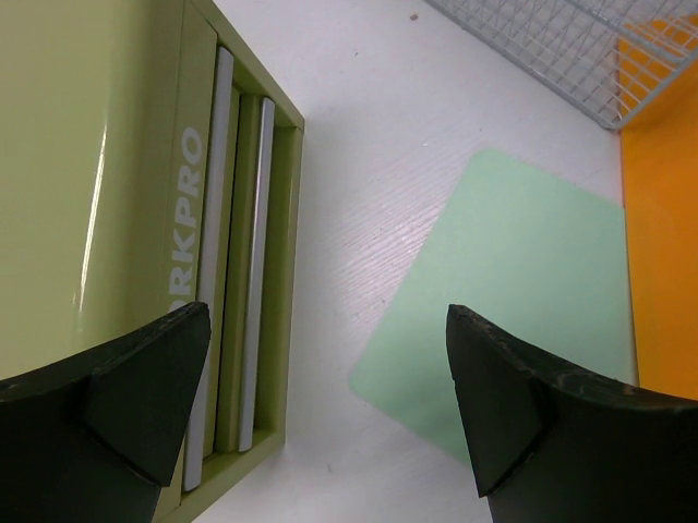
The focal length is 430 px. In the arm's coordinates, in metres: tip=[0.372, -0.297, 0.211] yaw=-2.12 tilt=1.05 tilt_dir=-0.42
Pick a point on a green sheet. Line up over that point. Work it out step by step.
Green sheet: pixel (525, 247)
Spot straight below the gripper: (387, 323)
Gap right in the image ≈ 0.104 m
Gap up in the image ≈ 0.056 m
Image right, in the arm's axes = (cos(yaw), sin(yaw)) = (cos(-2.12), sin(-2.12)) = (-0.522, -0.853)
Image up, in the arm's axes = (-sin(yaw), cos(yaw)) = (0.853, -0.522)
Move = gap right * image right + gap up * image up = 0.104 * (-0.522, -0.853) + 0.056 * (0.853, -0.522) = (-0.007, -0.118) m
New position = tip + move = (0.372, -0.297) + (-0.007, -0.118) = (0.365, -0.415) m
Length of the move = sqrt((-0.007)^2 + (-0.118)^2) = 0.118 m
Lined up already (within 0.02 m)? 0.118 >= 0.02, so no
